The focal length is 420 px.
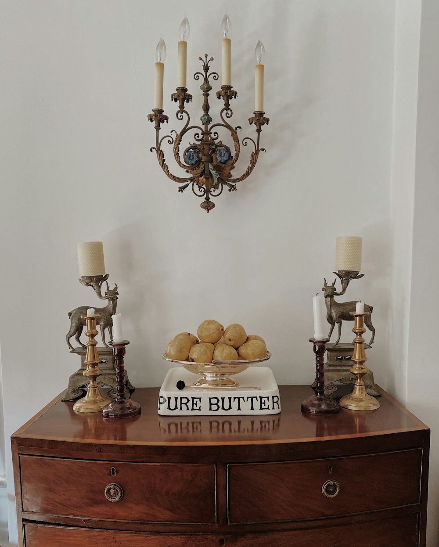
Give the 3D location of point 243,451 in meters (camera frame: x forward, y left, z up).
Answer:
(1.09, -0.06, -0.46)

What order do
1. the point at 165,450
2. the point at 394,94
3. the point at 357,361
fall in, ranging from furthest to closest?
the point at 394,94, the point at 357,361, the point at 165,450

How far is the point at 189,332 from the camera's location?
146 centimetres

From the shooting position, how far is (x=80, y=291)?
5.16 ft

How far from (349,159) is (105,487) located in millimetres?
1329

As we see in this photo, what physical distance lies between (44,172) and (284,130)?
89cm

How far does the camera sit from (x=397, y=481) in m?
1.16

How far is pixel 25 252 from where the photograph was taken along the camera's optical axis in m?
1.56

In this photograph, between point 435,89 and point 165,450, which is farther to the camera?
point 435,89

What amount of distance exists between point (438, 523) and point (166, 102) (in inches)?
68.6

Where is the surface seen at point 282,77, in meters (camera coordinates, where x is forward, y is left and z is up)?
(1.53, -0.23, 0.71)

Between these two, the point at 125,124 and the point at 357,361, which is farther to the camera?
the point at 125,124

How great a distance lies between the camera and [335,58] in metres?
1.53

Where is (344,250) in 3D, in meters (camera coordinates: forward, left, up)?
(1.42, -0.42, 0.08)

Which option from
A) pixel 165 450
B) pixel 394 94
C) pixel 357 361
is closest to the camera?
pixel 165 450

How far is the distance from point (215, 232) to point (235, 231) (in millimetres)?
75

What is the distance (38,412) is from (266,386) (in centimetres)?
72

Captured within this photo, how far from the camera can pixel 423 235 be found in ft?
4.58

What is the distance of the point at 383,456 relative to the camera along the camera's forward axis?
1145mm

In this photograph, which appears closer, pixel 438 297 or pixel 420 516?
pixel 420 516

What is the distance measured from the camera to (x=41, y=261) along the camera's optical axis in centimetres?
157

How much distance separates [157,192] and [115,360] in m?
0.62

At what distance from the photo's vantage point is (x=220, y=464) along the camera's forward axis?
1099 mm
